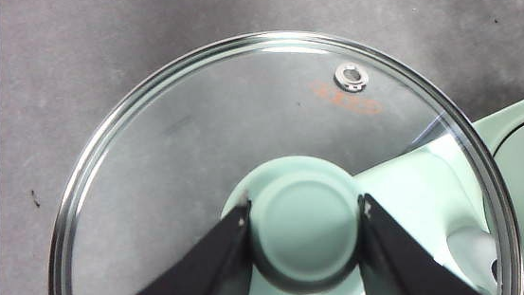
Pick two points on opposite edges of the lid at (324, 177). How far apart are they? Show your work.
Real span ≈ 14.7 cm
Opposite edges: (69, 183), (499, 174)
Apparent span = √((499 - 69)² + (183 - 174)²) = 430 px
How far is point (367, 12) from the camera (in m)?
0.432
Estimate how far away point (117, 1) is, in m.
0.409
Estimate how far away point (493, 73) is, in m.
0.425
